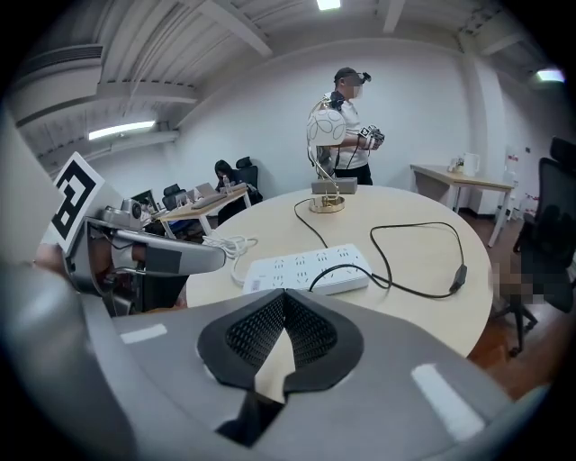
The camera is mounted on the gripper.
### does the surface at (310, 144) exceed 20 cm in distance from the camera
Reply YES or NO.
YES

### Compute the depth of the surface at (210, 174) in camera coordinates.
226 cm

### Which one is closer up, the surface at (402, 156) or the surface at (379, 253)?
the surface at (379, 253)

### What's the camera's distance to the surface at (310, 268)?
23 cm

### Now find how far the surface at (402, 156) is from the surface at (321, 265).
210 cm

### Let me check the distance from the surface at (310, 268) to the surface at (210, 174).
274 cm

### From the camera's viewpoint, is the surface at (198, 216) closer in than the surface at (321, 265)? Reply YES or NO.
NO

